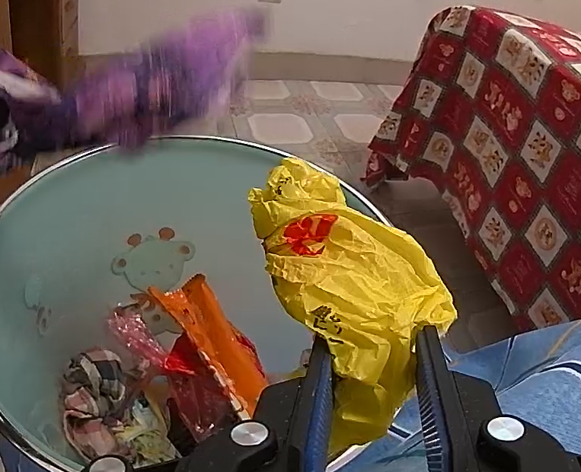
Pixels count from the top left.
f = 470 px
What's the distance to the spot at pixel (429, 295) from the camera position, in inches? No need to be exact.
5 inches
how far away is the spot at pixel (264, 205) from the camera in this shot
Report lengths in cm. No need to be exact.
15 centimetres
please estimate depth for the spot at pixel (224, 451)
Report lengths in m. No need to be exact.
0.07 metres
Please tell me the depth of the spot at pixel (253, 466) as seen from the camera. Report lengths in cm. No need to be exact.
7 centimetres
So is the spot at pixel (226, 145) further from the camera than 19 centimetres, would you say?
yes
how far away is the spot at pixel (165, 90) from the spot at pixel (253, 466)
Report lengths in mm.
129 millimetres
